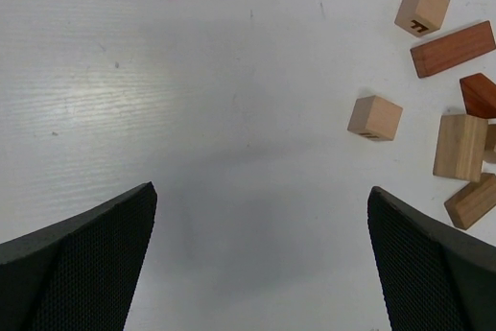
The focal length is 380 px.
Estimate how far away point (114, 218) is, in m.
0.114
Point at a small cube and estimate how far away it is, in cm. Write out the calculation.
Location: (374, 121)
Opposite edges: (353, 111), (397, 125)
Apparent span = sqrt((397 - 353)^2 + (125 - 111)^2) = 46 px
Real span ≈ 4.0 cm
Distance = focal length * real span / apparent span = 380 * 4.0 / 46 = 33.0 cm
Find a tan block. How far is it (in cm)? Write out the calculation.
Location: (460, 152)
Opposite edges: (456, 177), (465, 115)
Apparent span = sqrt((465 - 456)^2 + (177 - 115)^2) = 63 px
Real span ≈ 5.8 cm
Distance = focal length * real span / apparent span = 380 * 5.8 / 63 = 35.0 cm
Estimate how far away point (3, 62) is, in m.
0.250
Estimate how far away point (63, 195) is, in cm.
26.4
